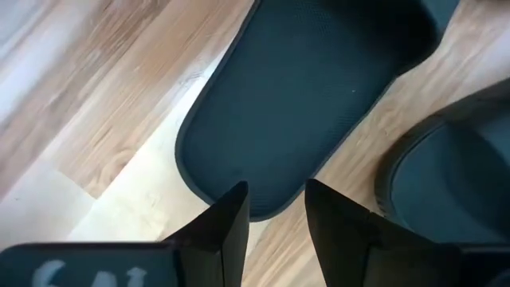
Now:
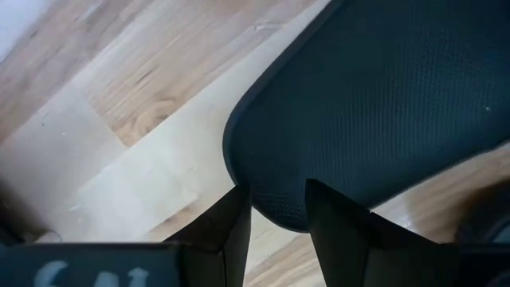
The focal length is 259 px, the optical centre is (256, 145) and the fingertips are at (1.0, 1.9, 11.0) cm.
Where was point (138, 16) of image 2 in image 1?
[91, 94]
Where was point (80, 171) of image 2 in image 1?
[55, 230]
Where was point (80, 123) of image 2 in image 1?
[51, 189]
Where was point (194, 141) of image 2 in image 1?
[152, 177]
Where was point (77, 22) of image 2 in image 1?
[43, 109]
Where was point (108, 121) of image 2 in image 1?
[77, 180]
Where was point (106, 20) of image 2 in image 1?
[66, 102]
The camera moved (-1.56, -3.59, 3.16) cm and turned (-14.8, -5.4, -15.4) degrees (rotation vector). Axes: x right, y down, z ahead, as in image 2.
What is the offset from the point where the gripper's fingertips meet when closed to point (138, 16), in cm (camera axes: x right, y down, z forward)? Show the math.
Match in image 1: (91, 94)
Lens distortion: small
Without the rotation = (91, 94) rotated by (14.8, 5.4, 15.4) degrees = (137, -18)
Parallax in y = -18 - 16 = -34 px
Pixels from centre = -18 - 145 = -163 px
Depth = (focal length * move down - pixels from centre * move ahead) / parallax = (259 * (-3.59) - (-163) * 3.16) / (-34) = (-929.81 - (-515.08)) / (-34) = -414.73 / (-34) = 12.2 cm
Right of the camera ≈ -5.7 cm
Down from the camera ≈ -6.2 cm
Offset = (right, down, depth) - fingertips = (-5.7, -6.2, 12.2) - (1.0, 1.9, 11.0) = (-6.7, -8.1, 1.2) cm
Between the fingers? no
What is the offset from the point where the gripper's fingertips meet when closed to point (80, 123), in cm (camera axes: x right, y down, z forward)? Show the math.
Match in image 1: (51, 189)
Lens distortion: small
Without the rotation = (51, 189) rotated by (14.8, 5.4, 15.4) degrees = (90, 72)
Parallax in y = 72 - 123 = -51 px
Pixels from centre = 72 - 145 = -73 px
Depth = (focal length * move down - pixels from centre * move ahead) / parallax = (259 * (-3.59) - (-73) * 3.16) / (-51) = (-929.81 - (-230.68)) / (-51) = -699.13 / (-51) = 13.7 cm
Right of the camera = (x - centre x) * depth / focal length = (80 - 256) * 13.7 / 259 = -9.3 cm
Down from the camera = (y - centre y) * depth / focal length = (123 - 145) * 13.7 / 259 = -1.2 cm
Offset = (right, down, depth) - fingertips = (-9.3, -1.2, 13.7) - (1.0, 1.9, 11.0) = (-10.3, -3.1, 2.7) cm
Between the fingers? no
